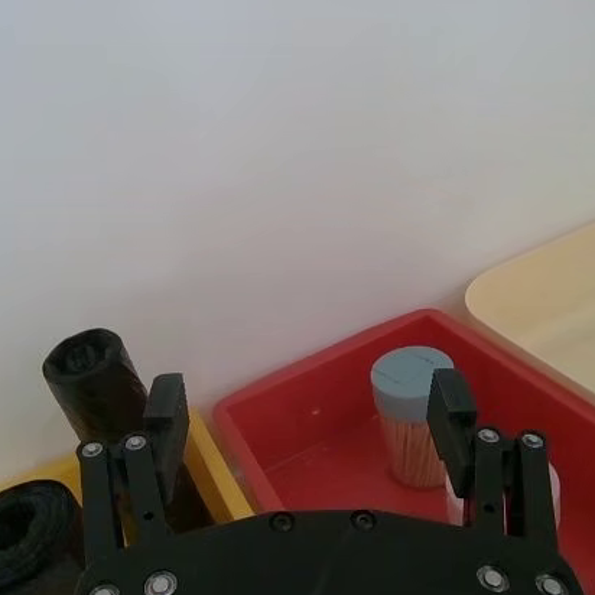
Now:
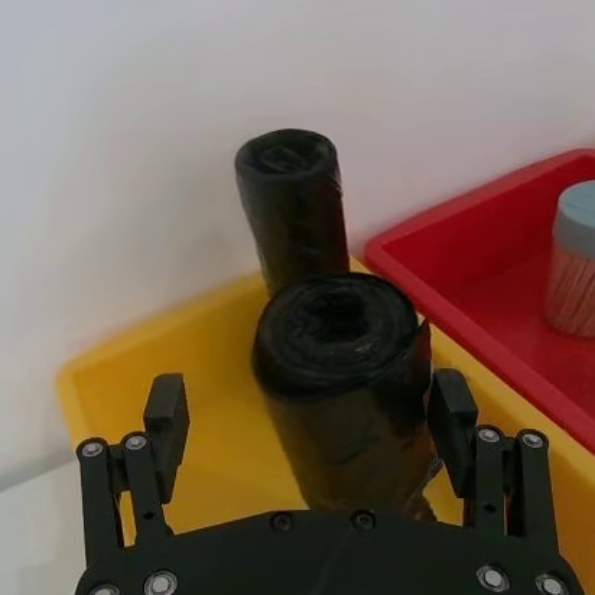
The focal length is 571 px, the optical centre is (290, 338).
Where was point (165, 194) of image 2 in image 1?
[21, 373]
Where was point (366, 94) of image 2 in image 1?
[196, 283]
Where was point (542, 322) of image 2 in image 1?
[388, 473]
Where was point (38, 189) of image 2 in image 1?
out of view
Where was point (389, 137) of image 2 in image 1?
[225, 315]
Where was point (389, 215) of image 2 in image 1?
[243, 376]
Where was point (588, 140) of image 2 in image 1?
[436, 300]
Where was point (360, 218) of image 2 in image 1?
[214, 381]
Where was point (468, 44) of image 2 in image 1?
[289, 236]
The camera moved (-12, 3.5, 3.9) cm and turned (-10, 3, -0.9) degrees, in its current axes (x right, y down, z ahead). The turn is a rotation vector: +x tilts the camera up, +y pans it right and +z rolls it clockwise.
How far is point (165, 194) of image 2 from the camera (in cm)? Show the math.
Match in image 1: (21, 373)
Lens distortion: small
Without the rotation = (21, 373) rotated by (10, -3, 0.9) degrees = (-18, 268)
Shift in x = -18 - 165 = -183 px
Pixels from centre = -18 - 290 = -308 px
Depth = (focal length × move right - pixels from centre × move ahead) / shift = (571 × (-12) - (-308) × 3.9) / (-183) = (-6852 - (-1201.2)) / (-183) = -5650.8 / (-183) = 30.9 cm
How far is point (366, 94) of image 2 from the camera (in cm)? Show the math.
Match in image 1: (196, 283)
Lens distortion: small
Without the rotation = (196, 283) rotated by (10, -3, 0.9) degrees = (163, 177)
Shift in x = 163 - 366 = -203 px
Pixels from centre = 163 - 290 = -127 px
Depth = (focal length × move right - pixels from centre × move ahead) / shift = (571 × (-12) - (-127) × 3.9) / (-203) = (-6852 - (-495.3)) / (-203) = -6356.7 / (-203) = 31.3 cm
